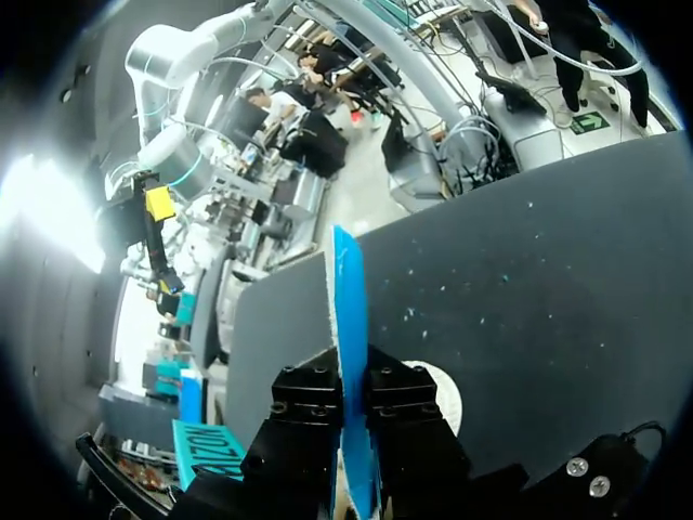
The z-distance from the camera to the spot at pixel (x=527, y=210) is 5.5 in.
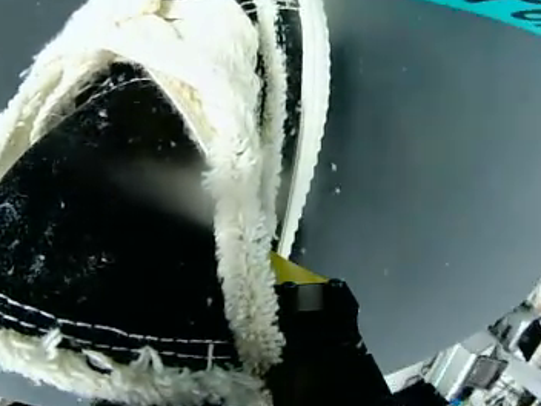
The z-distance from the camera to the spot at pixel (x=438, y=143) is 9.3 in.
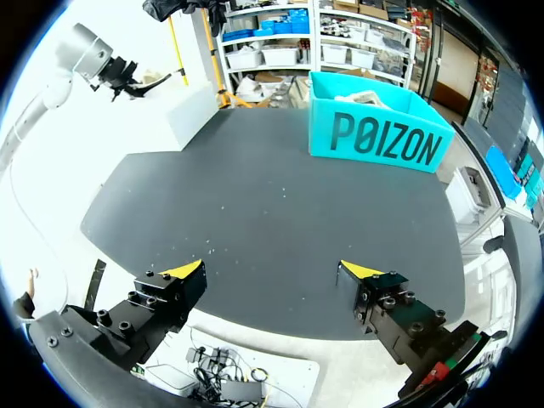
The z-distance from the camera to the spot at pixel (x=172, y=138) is 18.8 in.
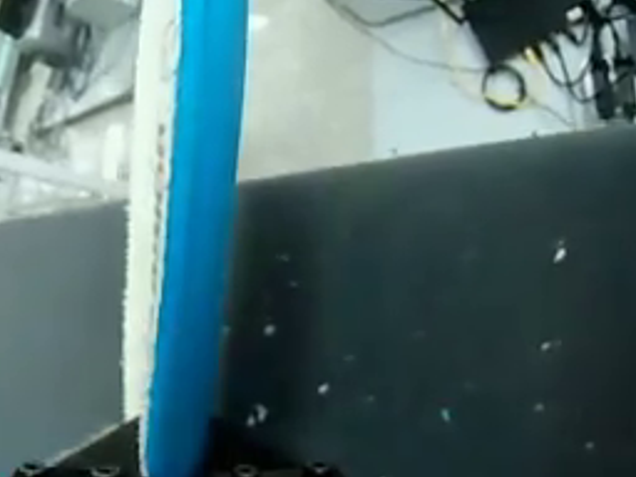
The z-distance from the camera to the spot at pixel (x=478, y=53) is 34.8 in.
